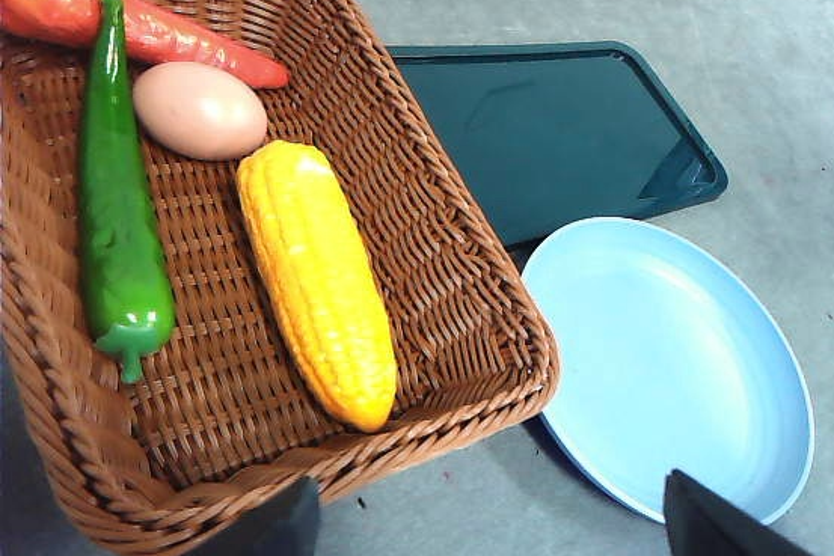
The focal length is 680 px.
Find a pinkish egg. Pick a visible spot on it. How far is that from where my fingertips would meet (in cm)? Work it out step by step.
Where the fingertips would meet: at (499, 492), depth ≈ 12.3 cm
Pinkish egg: at (198, 110), depth ≈ 31.5 cm
Ahead = object depth − fingertip depth = 31.5 − 12.3 = 19.2 cm
Right of the fingertips ≈ -13.6 cm
Down from the fingertips ≈ -12.9 cm
Distance = √(ahead² + right² + down²) = √(19.2² + (-13.6)² + (-12.9)²) = 26.8 cm
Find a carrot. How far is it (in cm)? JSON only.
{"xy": [151, 26], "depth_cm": 32.1}
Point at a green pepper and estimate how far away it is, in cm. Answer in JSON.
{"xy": [116, 223], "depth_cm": 27.8}
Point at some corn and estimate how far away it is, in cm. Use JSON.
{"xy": [317, 282], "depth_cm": 28.4}
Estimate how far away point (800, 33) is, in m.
0.78
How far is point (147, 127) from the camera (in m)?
0.32
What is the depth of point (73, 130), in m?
0.33
